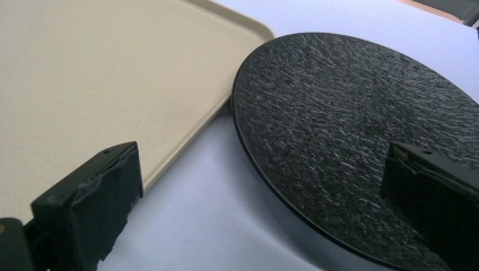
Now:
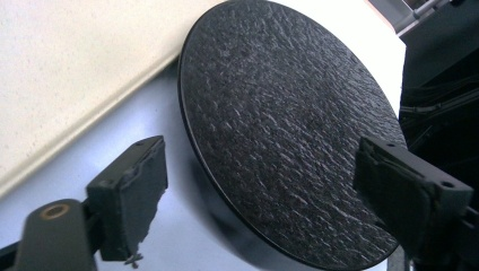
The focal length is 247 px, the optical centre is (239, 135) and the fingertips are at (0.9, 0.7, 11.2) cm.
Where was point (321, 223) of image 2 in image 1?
[402, 226]
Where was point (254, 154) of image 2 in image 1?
[312, 165]
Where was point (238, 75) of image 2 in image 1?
[285, 100]
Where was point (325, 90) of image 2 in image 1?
[379, 96]
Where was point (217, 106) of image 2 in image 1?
[270, 129]
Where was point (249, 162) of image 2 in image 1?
[308, 172]
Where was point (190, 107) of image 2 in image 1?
[245, 132]
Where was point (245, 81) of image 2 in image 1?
[293, 104]
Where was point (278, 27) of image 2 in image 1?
[315, 52]
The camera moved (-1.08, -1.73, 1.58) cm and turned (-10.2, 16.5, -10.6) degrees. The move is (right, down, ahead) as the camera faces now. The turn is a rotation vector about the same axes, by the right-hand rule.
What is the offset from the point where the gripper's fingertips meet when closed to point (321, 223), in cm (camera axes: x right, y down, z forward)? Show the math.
Match in image 1: (402, 226)
Lens distortion: small
With the camera's turn undone = (402, 226) rotated by (10.2, -16.5, 10.6) degrees = (297, 189)
Shift in y = 189 - 223 = -34 px
Pixels from centre = 189 - 135 = 54 px
Depth = (focal length × move down - pixels from centre × move ahead) / shift = (247 × (-1.73) - 54 × 1.58) / (-34) = (-427.31 - 85.32) / (-34) = -512.63 / (-34) = 15.1 cm
Right of the camera = (x - centre x) × depth / focal length = (321 - 239) × 15.1 / 247 = 5.0 cm
Down from the camera = (y - centre y) × depth / focal length = (223 - 135) × 15.1 / 247 = 5.4 cm
Offset = (right, down, depth) - fingertips = (5.0, 5.4, 15.1) - (0.9, 0.7, 11.2) = (4.1, 4.7, 3.9) cm
Would closing now pinch that exact spot? no
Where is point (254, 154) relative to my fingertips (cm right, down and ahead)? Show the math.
Match in image 1: (312, 165)
Lens distortion: small
With the camera's turn undone = (312, 165) rotated by (10.2, -16.5, 10.6) degrees = (236, 126)
Shift in y = 126 - 154 = -28 px
Pixels from centre = 126 - 135 = -9 px
Depth = (focal length × move down - pixels from centre × move ahead) / shift = (247 × (-1.73) - (-9) × 1.58) / (-28) = (-427.31 - (-14.22)) / (-28) = -413.09 / (-28) = 14.8 cm
Right of the camera = (x - centre x) × depth / focal length = (254 - 239) × 14.8 / 247 = 0.9 cm
Down from the camera = (y - centre y) × depth / focal length = (154 - 135) × 14.8 / 247 = 1.1 cm
Offset = (right, down, depth) - fingertips = (0.9, 1.1, 14.8) - (0.9, 0.7, 11.2) = (0.0, 0.4, 3.6) cm
Would closing now pinch that exact spot? no
